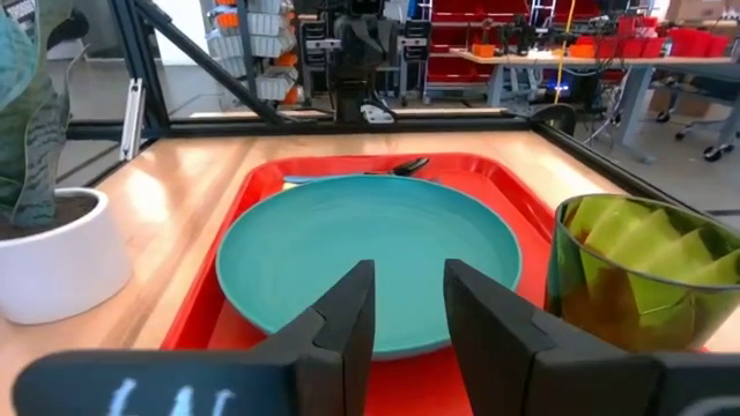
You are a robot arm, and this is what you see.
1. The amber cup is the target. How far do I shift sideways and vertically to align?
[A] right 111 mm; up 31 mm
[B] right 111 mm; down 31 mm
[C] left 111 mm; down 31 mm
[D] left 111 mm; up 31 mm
B
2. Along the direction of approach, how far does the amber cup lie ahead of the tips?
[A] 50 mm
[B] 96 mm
A
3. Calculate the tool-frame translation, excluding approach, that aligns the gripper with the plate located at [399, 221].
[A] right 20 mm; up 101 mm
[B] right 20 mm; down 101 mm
B
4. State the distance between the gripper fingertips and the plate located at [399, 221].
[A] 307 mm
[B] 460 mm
A
